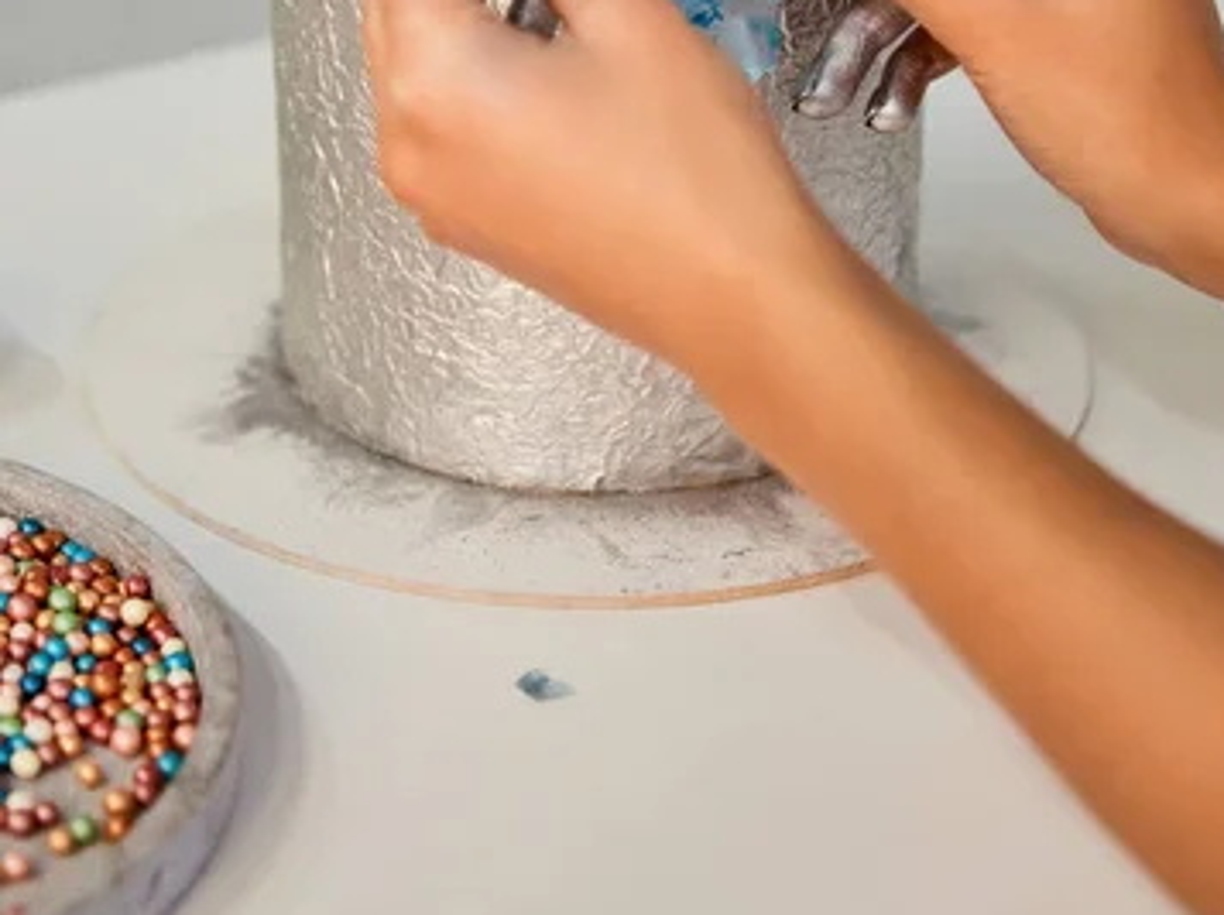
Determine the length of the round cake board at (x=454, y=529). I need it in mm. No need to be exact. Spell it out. two hundred forty millimetres
